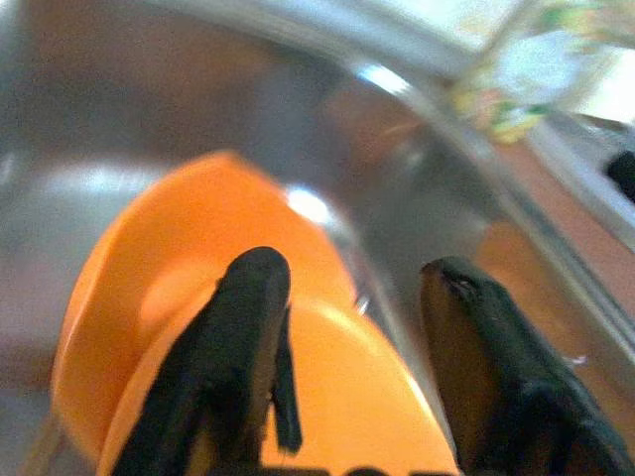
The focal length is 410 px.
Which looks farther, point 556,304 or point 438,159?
point 438,159

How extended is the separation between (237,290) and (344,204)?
0.32 metres

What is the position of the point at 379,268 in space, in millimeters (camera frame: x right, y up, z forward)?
(56, -28, 383)

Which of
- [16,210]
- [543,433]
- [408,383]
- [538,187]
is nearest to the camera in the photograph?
[543,433]

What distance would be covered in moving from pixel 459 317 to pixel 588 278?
235 mm

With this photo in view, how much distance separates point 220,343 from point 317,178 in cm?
32.2

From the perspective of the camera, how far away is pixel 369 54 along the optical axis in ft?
1.10

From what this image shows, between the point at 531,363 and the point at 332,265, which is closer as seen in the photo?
the point at 531,363

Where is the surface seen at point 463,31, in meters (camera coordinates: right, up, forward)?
(0.151, 0.219, 0.418)

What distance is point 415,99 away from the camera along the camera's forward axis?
0.33m

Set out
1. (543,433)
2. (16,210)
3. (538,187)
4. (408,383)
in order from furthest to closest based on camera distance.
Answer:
(538,187)
(408,383)
(16,210)
(543,433)

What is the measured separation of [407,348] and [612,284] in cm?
16.2

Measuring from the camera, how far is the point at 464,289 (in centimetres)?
8.0

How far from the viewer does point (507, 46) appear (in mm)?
332

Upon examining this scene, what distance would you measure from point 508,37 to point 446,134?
10.2cm

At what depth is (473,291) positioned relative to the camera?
0.260 ft

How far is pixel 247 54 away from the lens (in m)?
0.27

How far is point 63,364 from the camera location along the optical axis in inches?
6.60

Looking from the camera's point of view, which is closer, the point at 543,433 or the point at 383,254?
the point at 543,433

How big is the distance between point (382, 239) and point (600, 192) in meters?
0.20

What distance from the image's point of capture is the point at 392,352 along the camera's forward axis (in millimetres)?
305

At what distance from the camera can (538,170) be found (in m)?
0.37

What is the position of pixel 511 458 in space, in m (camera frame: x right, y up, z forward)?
(0.031, -0.036, 0.065)
